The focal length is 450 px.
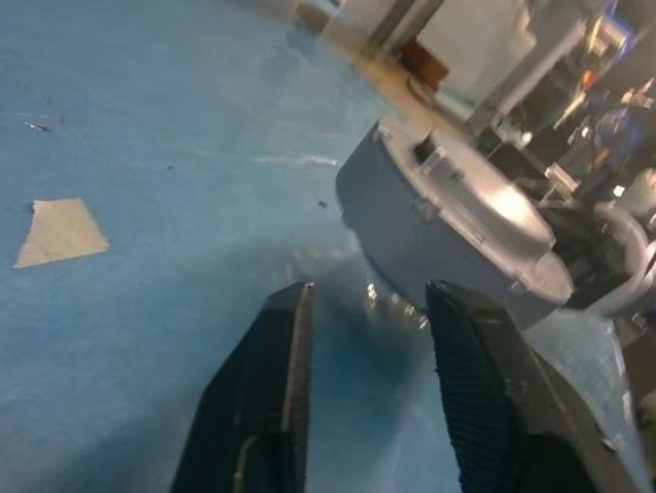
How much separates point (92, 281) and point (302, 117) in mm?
258

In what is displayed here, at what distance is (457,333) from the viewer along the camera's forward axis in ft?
0.264

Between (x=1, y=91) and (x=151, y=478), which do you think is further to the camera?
(x=1, y=91)

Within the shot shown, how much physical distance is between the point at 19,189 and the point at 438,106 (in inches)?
36.04

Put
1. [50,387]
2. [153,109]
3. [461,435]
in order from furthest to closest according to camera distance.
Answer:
[153,109]
[50,387]
[461,435]

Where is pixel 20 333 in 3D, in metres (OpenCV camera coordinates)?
(-0.082, 0.023, 0.116)

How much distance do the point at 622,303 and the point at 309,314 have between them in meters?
0.223

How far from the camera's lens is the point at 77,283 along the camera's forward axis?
0.136 metres

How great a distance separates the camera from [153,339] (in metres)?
0.138

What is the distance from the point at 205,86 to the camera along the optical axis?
11.46 inches

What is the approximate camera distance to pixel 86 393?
4.54 inches

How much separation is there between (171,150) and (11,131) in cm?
6.8

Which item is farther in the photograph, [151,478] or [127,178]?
[127,178]

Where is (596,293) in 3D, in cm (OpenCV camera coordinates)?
(14.4, 2.5, 23.7)

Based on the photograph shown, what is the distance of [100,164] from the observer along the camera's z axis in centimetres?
18.0

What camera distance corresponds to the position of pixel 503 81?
89.8 centimetres

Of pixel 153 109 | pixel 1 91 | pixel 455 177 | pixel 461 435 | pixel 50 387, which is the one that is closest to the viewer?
pixel 461 435

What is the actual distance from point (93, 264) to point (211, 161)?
102mm

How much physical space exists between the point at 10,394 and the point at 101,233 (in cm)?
6.5

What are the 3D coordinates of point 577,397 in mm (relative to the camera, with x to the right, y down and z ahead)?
(36, 22, 63)

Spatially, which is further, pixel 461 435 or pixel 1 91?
pixel 1 91

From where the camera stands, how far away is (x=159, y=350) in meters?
0.137

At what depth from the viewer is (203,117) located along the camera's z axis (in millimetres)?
259
